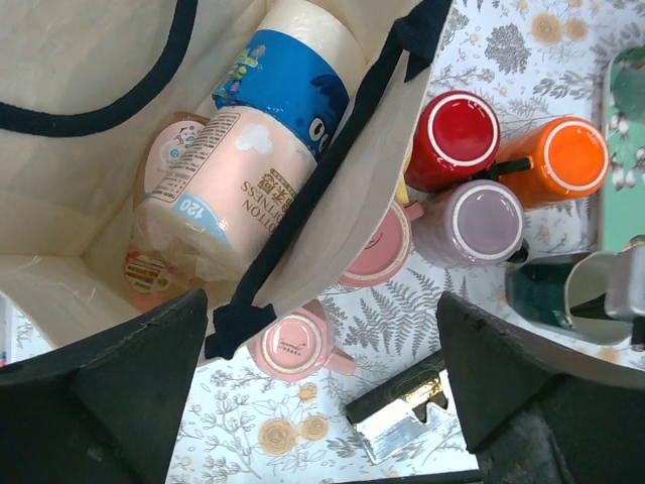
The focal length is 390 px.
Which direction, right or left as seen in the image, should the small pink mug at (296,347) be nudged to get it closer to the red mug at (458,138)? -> right
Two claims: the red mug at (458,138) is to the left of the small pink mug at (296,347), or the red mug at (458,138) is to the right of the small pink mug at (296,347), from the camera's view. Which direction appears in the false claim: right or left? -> left
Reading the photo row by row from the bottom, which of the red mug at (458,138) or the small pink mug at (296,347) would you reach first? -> the small pink mug
